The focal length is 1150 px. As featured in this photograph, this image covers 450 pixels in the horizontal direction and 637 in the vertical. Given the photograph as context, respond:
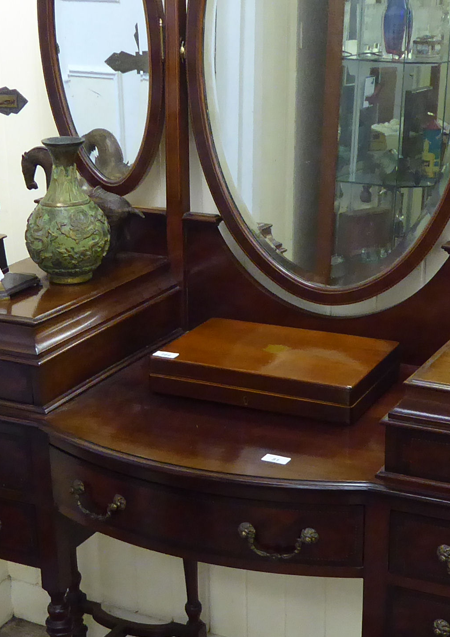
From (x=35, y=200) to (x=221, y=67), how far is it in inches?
18.3

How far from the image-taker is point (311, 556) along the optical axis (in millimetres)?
1897

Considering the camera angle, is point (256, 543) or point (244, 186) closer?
point (256, 543)

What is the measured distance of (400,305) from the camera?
229 centimetres

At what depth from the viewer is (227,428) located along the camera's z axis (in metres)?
2.04

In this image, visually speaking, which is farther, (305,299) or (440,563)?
(305,299)

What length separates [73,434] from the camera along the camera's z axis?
2040 millimetres

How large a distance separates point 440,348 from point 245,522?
49 centimetres

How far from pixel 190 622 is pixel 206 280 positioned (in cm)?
85

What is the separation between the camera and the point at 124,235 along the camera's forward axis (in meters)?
2.54

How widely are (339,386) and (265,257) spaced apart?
18.0 inches

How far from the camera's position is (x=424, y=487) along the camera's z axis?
1.78 m

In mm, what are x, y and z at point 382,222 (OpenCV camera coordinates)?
(309, -188, 2252)

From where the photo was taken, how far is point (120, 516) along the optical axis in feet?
6.68

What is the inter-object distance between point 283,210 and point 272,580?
90cm

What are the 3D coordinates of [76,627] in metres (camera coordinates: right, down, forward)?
(-0.37, 0.77, 2.84)

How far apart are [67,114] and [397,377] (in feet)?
3.13

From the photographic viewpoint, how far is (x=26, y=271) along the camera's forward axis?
95.5 inches

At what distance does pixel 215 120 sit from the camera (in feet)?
7.84

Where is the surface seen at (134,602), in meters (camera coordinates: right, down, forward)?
(-0.23, 0.73, 2.91)

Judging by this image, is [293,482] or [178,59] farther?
[178,59]
